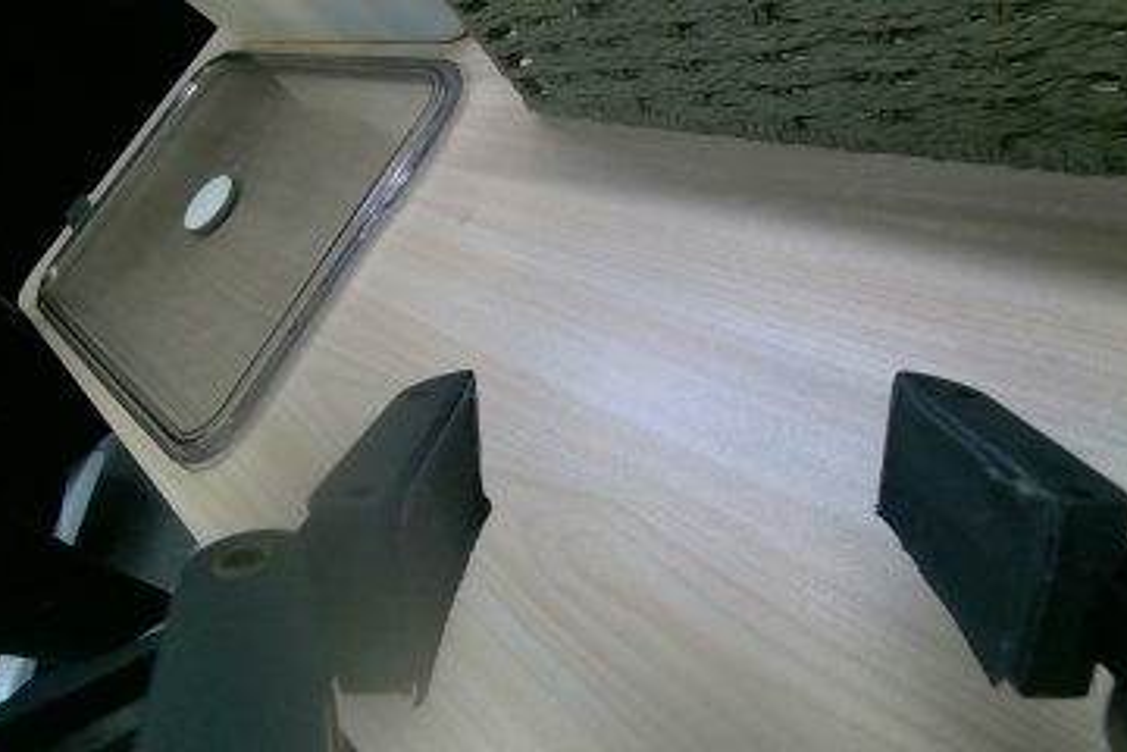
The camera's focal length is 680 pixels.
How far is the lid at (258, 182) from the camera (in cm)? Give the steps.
True span ≈ 20.4 cm
Edges: (113, 390), (345, 60)
Apparent span = √((345 − 113)² + (390 − 60)²) = 403 px
Distance = focal length × true span ÷ apparent span = 680 × 20.4 ÷ 403 = 34.4 cm
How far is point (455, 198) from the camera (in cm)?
26.0
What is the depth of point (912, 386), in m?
0.09
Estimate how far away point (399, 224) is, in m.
0.27
